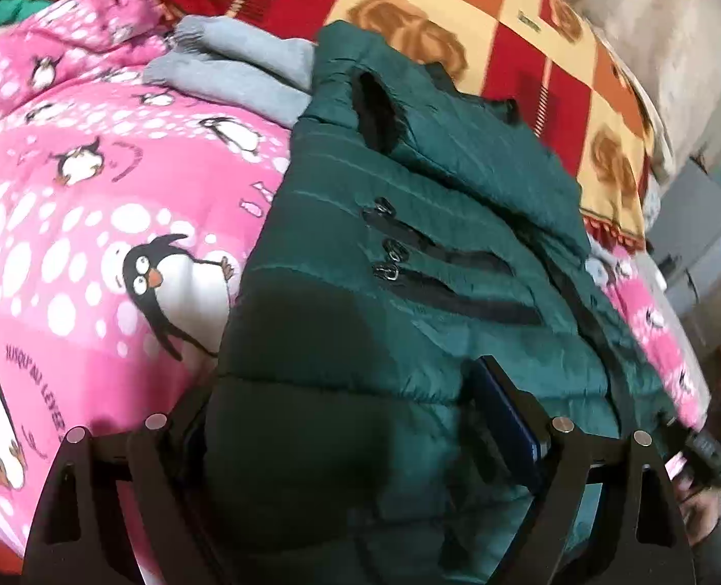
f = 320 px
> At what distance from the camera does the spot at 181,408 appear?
Looks like 74 mm.
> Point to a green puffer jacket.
415,262
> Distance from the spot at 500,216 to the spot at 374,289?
Around 192 mm.
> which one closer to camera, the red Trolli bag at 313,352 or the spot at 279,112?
I can't answer that: there isn't a red Trolli bag in the photo.
